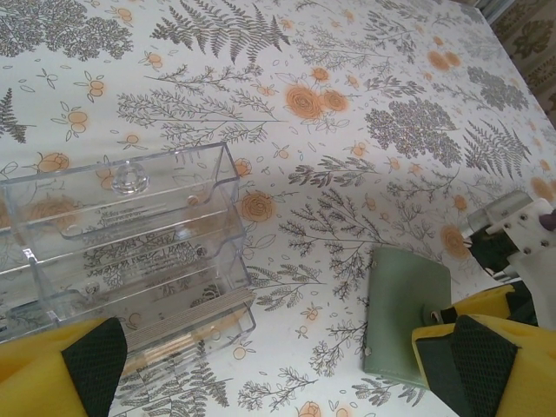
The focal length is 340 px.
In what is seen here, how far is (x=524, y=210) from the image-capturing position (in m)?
0.182

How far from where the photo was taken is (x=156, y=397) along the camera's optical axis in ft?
0.675

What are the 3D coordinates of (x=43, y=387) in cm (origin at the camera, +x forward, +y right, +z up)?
(6.5, -4.6, -3.5)

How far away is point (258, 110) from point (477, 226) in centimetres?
22.5

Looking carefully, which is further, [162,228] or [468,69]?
[468,69]

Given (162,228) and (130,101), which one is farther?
(130,101)

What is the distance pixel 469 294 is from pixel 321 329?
17.3 cm

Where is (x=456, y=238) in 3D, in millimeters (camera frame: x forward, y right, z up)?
(363, 189, -32)

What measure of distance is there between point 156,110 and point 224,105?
63 millimetres

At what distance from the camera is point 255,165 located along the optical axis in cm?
30.5

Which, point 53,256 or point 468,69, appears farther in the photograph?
point 468,69

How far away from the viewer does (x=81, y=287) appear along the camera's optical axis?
0.706 ft

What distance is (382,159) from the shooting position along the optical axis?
372mm

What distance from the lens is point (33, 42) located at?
27.5 centimetres

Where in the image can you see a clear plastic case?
[130, 234]

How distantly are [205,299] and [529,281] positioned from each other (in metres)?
0.197

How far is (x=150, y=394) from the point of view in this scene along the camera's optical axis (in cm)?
20.5

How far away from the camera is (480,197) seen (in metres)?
0.409
